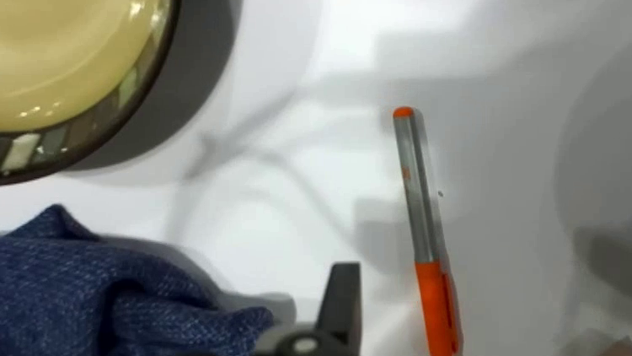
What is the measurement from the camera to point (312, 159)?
0.315 m

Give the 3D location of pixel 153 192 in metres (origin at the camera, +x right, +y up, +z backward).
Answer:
(-0.082, -0.008, -0.336)

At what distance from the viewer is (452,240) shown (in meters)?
0.314

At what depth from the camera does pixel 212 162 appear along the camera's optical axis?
1.067ft

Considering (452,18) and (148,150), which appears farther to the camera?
(148,150)

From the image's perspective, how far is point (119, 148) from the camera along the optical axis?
0.333 meters

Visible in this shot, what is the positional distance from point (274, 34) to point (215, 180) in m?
0.081

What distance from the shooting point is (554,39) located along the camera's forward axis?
0.899 feet

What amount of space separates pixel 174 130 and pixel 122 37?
0.182 ft

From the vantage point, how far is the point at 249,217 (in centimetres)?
33.1

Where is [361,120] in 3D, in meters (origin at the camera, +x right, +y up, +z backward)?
(0.022, 0.028, -0.304)

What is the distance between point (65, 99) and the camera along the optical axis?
29.2 cm

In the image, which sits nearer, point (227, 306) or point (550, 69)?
point (550, 69)

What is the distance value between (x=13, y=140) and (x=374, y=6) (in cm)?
16.6

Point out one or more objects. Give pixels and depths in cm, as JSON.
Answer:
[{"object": "orange-capped pen", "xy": [424, 239], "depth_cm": 31.0}, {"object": "white tabletop", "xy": [325, 204], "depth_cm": 32.1}, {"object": "glazed bowl", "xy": [9, 19], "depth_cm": 30.1}]

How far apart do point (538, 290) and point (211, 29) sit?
0.686 feet

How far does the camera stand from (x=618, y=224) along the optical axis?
29.4 centimetres
